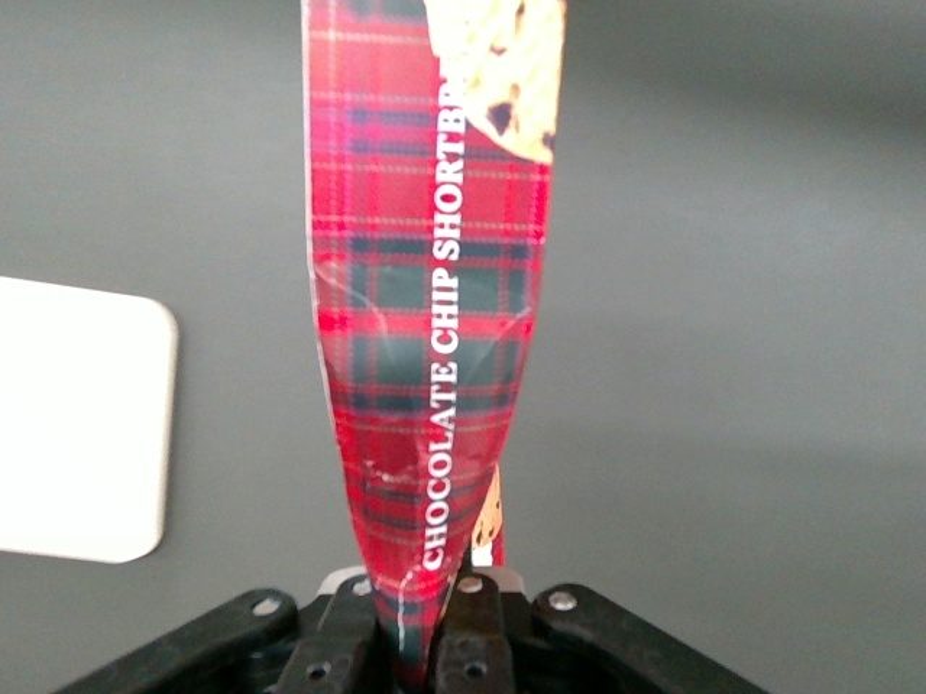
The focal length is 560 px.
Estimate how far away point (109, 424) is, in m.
0.51
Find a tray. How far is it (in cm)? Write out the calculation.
Location: (87, 420)
Opposite edges: (70, 558), (91, 290)
Size in pixels = √((91 − 70)² + (558 − 290)²) = 269 px
True size ≈ 25.2 cm
Depth = focal length × true size / size in pixels = 560 × 25.2 / 269 = 52.5 cm
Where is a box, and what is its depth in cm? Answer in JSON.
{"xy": [434, 334], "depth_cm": 9.6}
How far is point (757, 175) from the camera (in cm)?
50.1
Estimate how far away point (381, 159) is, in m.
0.09
